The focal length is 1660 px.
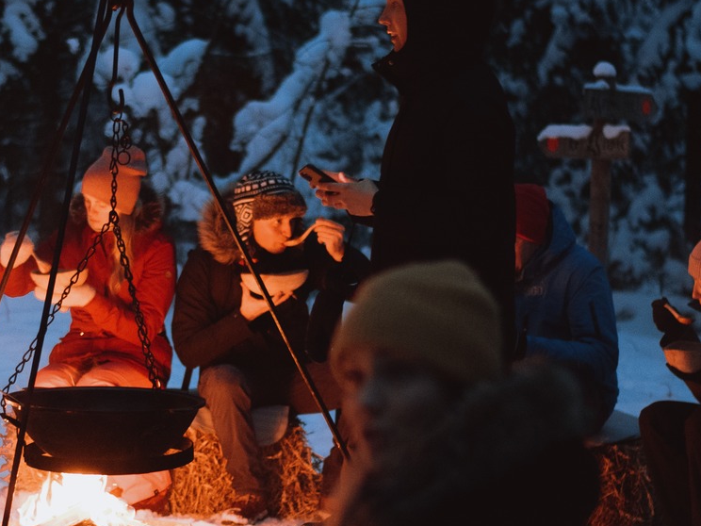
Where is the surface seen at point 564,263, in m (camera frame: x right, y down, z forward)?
(0.94, 0.00, 7.54)

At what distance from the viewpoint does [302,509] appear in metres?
8.25

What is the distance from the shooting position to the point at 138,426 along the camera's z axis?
20.2 feet

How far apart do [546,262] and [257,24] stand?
9.23 metres

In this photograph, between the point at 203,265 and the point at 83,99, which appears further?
the point at 203,265

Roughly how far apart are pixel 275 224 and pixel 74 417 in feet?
7.29

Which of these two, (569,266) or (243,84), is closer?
(569,266)

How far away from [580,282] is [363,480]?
204 inches

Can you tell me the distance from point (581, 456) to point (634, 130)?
48.0 ft

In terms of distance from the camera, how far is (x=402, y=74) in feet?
17.3

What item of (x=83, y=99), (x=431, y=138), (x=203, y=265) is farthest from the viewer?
(x=203, y=265)

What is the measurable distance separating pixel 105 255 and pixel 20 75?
26.1 feet

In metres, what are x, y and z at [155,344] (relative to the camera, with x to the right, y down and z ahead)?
(-0.95, 0.40, 8.02)

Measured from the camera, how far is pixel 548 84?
669 inches

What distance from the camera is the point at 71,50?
631 inches

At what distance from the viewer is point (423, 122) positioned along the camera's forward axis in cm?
517

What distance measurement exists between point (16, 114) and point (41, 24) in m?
1.06

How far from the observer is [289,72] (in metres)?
16.8

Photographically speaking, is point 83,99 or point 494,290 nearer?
point 494,290

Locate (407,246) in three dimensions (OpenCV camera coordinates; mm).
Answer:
(171, -50, 5154)

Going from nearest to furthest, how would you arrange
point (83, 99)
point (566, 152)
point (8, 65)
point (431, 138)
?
point (431, 138)
point (83, 99)
point (566, 152)
point (8, 65)

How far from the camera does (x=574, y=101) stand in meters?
17.0

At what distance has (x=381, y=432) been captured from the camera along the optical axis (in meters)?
2.37
